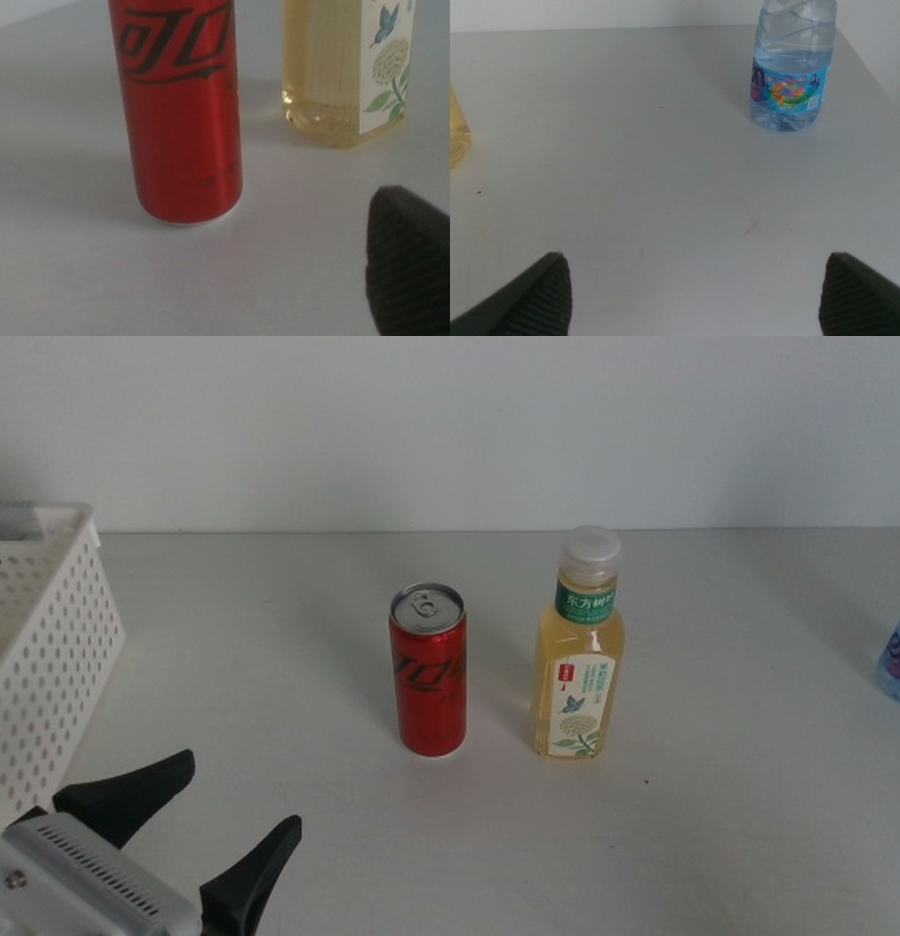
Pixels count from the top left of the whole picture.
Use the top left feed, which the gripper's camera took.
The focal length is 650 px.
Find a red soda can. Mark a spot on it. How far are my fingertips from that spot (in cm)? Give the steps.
Where the fingertips would meet: at (174, 246), depth ≈ 11.9 cm
Red soda can: at (177, 66), depth ≈ 28.2 cm
Forward = object depth - fingertip depth = 28.2 - 11.9 = 16.3 cm
Right of the fingertips ≈ 0.7 cm
Down from the fingertips ≈ -3.5 cm
Distance = sqrt(forward^2 + right^2 + down^2) = sqrt(16.3^2 + 0.7^2 + (-3.5)^2) = 16.7 cm
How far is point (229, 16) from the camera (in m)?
0.29
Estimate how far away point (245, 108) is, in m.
0.44
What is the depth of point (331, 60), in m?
0.36
